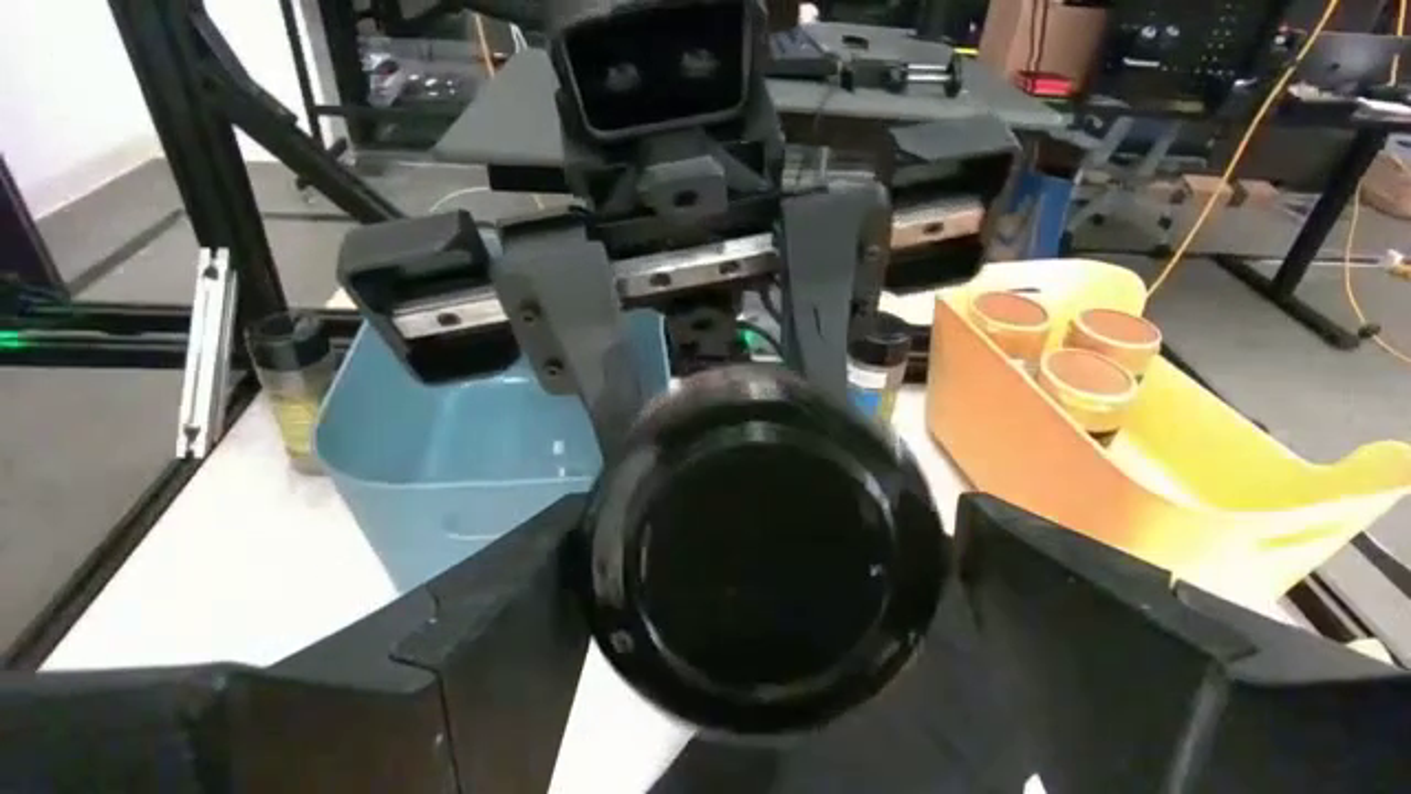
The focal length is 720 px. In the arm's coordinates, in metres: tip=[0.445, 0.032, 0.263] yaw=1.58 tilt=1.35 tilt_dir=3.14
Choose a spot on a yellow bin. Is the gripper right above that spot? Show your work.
Yellow bin: pixel (1213, 526)
Going straight down, the gripper lands at: (789, 519)
Gap right in the picture: about 0.238 m
Gap up in the picture: about 0.173 m
Picture right, in the arm's axes = (cos(yaw), sin(yaw)) = (cos(1.58), sin(1.58)) = (-0.009, 1.000)
Picture up, in the arm's axes = (-sin(yaw), cos(yaw)) = (-1.000, -0.009)
Move = gap right * picture right + gap up * picture up = 0.238 * (-0.009, 1.000) + 0.173 * (-1.000, -0.009) = (-0.175, 0.236) m
New position = tip + move = (0.445, 0.032) + (-0.175, 0.236) = (0.270, 0.268) m
Length of the move = sqrt((-0.175)^2 + 0.236^2) = 0.294 m
Lined up (within 0.02 m)? 0.294 >= 0.02, so no
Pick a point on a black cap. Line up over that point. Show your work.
Black cap: pixel (287, 340)
Going straight down, the gripper lands at: (789, 519)
Gap right in the picture: about -0.269 m
Gap up in the picture: about 0.302 m
Picture right, in the arm's axes = (cos(yaw), sin(yaw)) = (cos(1.58), sin(1.58)) = (-0.009, 1.000)
Picture up, in the arm's axes = (-sin(yaw), cos(yaw)) = (-1.000, -0.009)
Move = gap right * picture right + gap up * picture up = -0.269 * (-0.009, 1.000) + 0.302 * (-1.000, -0.009) = (-0.300, -0.272) m
New position = tip + move = (0.445, 0.032) + (-0.300, -0.272) = (0.145, -0.240) m
Length of the move = sqrt((-0.300)^2 + (-0.272)^2) = 0.405 m
Already lined up (within 0.02 m)? 0.405 >= 0.02, so no
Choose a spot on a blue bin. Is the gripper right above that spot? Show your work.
Blue bin: pixel (453, 459)
Going straight down, the gripper lands at: (789, 519)
Gap right in the picture: about -0.185 m
Gap up in the picture: about 0.316 m
Picture right, in the arm's axes = (cos(yaw), sin(yaw)) = (cos(1.58), sin(1.58)) = (-0.009, 1.000)
Picture up, in the arm's axes = (-sin(yaw), cos(yaw)) = (-1.000, -0.009)
Move = gap right * picture right + gap up * picture up = -0.185 * (-0.009, 1.000) + 0.316 * (-1.000, -0.009) = (-0.314, -0.188) m
New position = tip + move = (0.445, 0.032) + (-0.314, -0.188) = (0.131, -0.156) m
Length of the move = sqrt((-0.314)^2 + (-0.188)^2) = 0.366 m
Lined up (within 0.02 m)? 0.366 >= 0.02, so no
